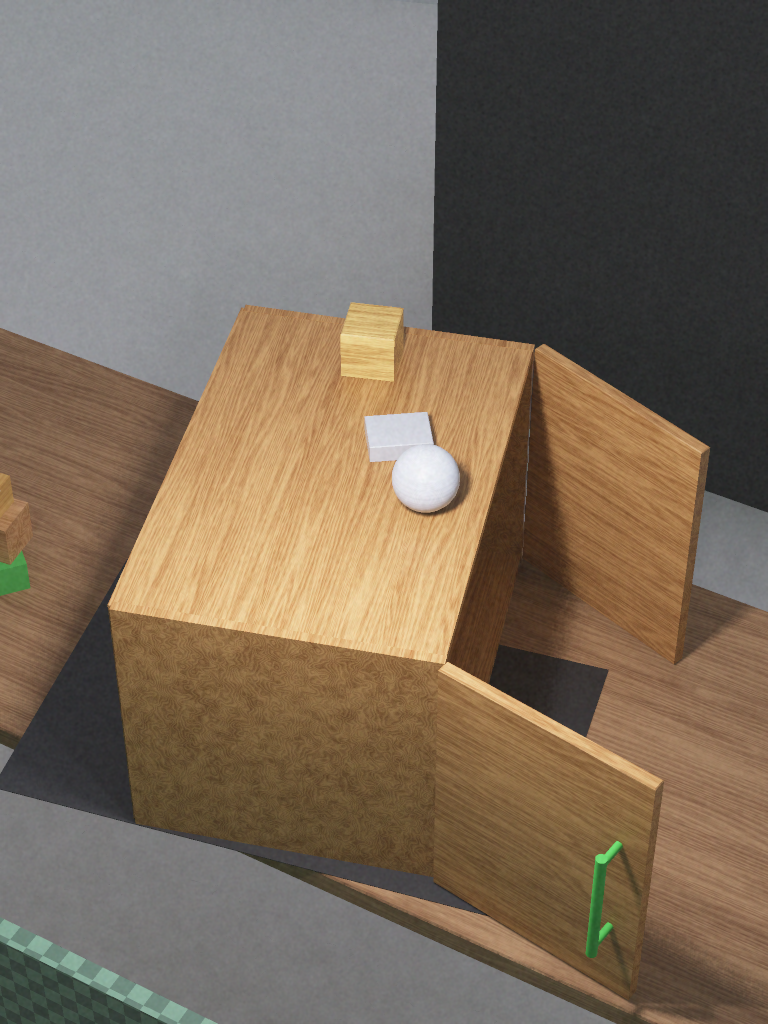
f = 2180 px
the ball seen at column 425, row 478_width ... 0.06 meters
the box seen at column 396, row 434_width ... 0.07 meters
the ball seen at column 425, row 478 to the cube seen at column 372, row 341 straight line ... 0.22 meters
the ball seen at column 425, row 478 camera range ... 2.09 meters
